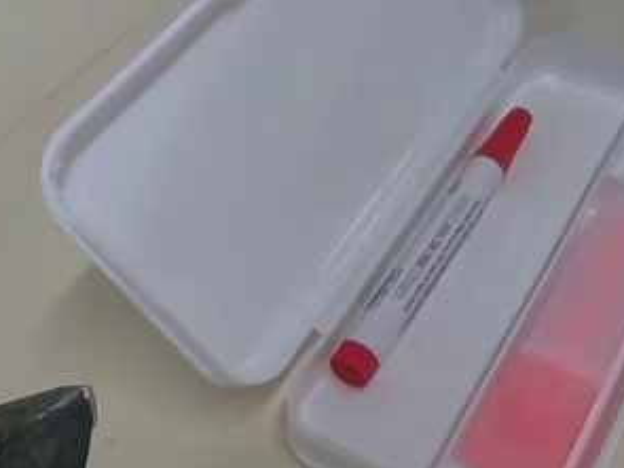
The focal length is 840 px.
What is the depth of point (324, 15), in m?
0.255
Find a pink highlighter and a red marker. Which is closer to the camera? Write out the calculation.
Pink highlighter: at (527, 426), depth ≈ 22.3 cm
Red marker: at (436, 242), depth ≈ 26.2 cm
Comparison: 22.3 < 26.2
Answer: pink highlighter
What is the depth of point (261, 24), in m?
0.239
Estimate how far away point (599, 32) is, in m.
0.330
